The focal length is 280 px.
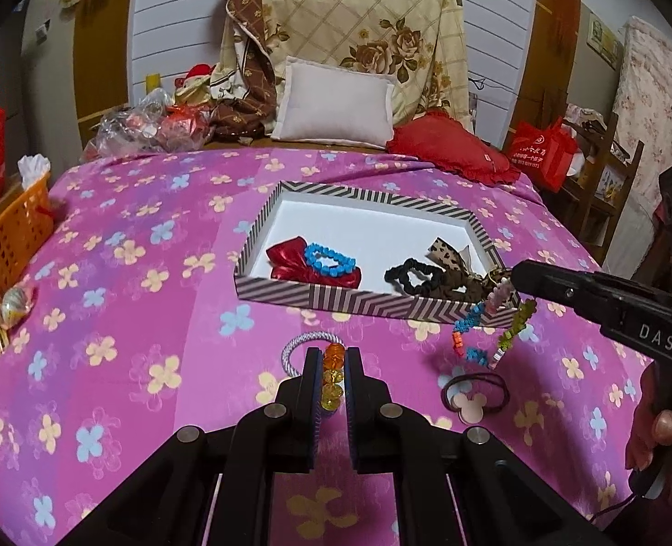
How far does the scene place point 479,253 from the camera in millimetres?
397

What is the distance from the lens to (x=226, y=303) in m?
0.281

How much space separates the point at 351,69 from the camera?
2.861 ft

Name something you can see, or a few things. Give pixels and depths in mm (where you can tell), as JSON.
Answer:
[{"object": "silver ring bracelet", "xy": [290, 350]}, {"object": "blue bead bracelet", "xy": [329, 260]}, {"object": "red bow", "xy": [288, 262], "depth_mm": 304}, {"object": "black scrunchie", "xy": [410, 273]}, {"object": "leopard bow", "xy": [445, 253], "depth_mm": 355}, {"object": "striped box", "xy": [362, 301], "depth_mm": 273}]

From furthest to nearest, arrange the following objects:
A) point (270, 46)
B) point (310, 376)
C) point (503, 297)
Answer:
point (270, 46) > point (503, 297) > point (310, 376)

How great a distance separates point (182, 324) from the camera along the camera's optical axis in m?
0.253

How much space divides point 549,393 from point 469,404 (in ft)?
0.401

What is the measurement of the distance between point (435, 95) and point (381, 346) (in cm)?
101.6

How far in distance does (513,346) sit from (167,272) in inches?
16.83

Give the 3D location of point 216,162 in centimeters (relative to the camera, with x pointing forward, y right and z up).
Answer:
(57.2, -27.3, 25.5)

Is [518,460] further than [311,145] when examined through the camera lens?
No

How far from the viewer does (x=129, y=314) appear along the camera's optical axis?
248 millimetres

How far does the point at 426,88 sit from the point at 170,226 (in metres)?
0.997

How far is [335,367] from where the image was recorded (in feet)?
0.396

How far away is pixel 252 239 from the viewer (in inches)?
12.56

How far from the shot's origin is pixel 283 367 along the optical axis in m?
0.234

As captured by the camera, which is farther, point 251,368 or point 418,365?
point 418,365

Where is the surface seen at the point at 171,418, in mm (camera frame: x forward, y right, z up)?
(181, -137, -119)
